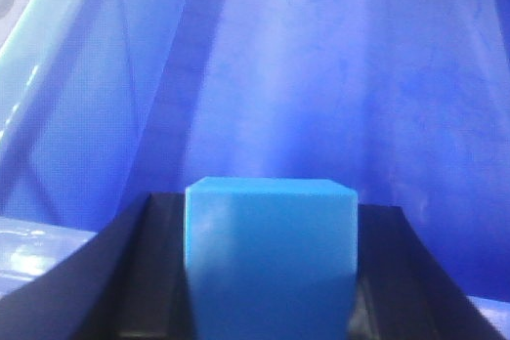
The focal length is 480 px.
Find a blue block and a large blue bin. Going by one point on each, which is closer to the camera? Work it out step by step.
Blue block: at (272, 242), depth ≈ 9.5 cm
Large blue bin: at (393, 59), depth ≈ 44.0 cm
Depths: 9.5 < 44.0
Answer: blue block
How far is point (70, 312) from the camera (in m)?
0.068
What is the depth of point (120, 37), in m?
0.248
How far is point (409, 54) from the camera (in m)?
0.447
